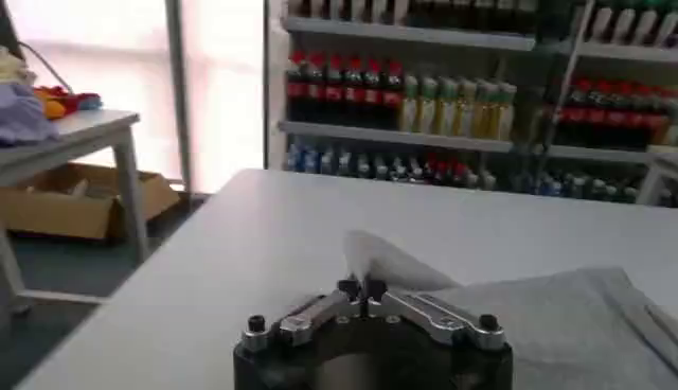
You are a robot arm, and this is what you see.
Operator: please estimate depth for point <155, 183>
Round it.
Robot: It's about 72 in away.
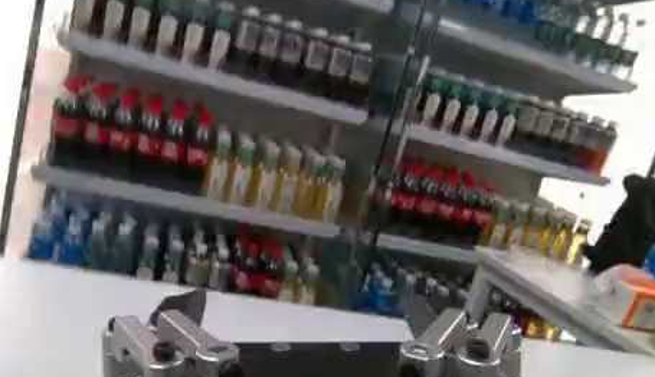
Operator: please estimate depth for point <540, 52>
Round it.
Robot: It's about 63 in away.
